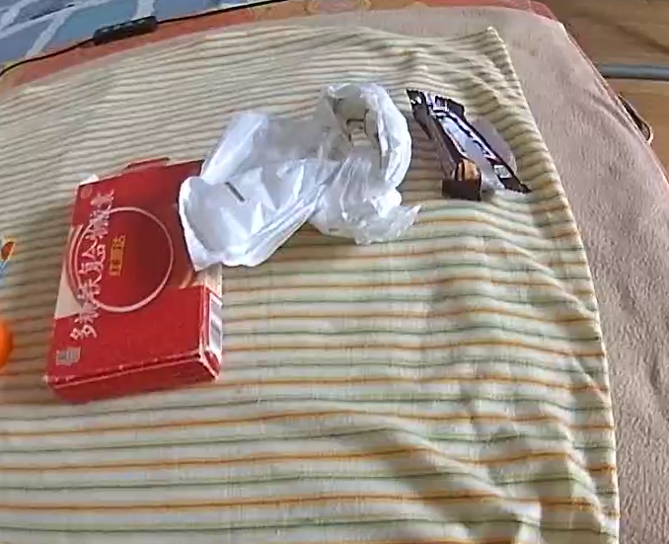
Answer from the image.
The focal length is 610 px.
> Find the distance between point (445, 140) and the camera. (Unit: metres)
0.317 metres
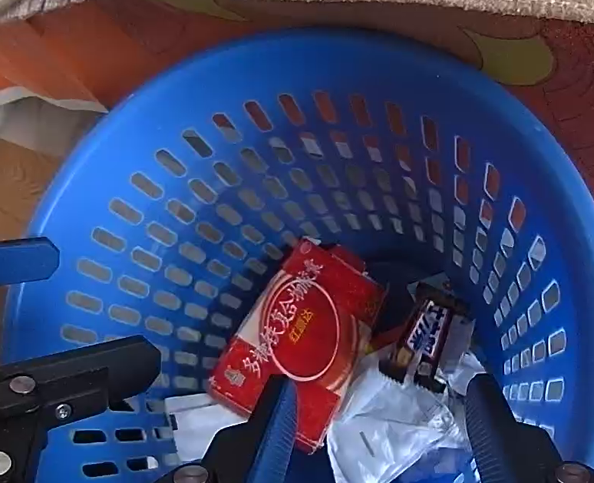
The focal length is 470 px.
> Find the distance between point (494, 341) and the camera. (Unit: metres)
0.298 metres
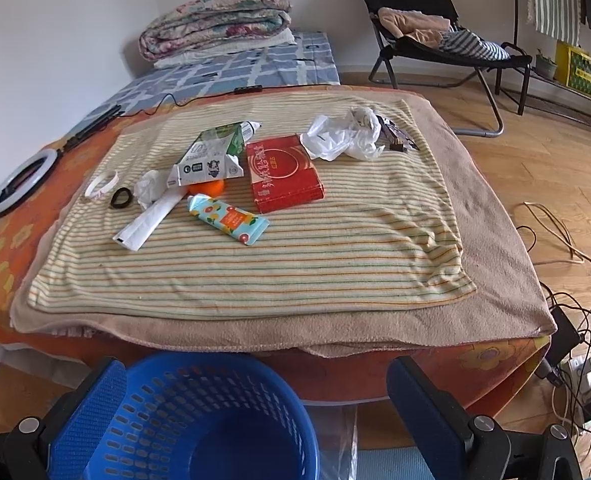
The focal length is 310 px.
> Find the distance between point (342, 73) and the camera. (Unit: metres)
1.715 metres
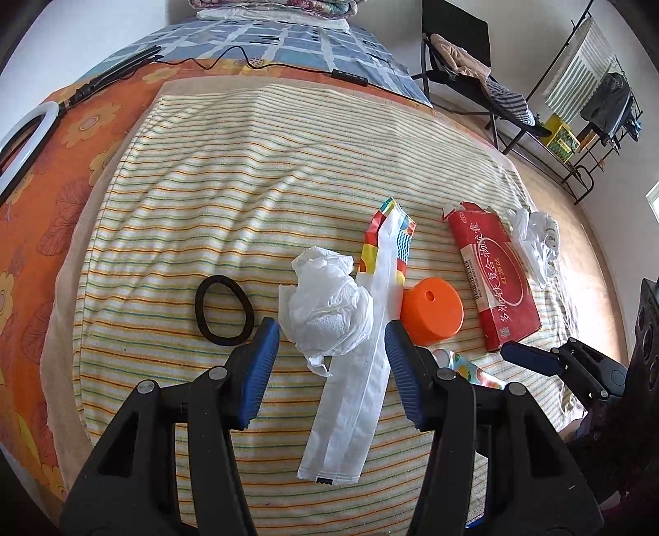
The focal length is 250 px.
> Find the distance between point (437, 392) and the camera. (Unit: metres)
0.068 metres
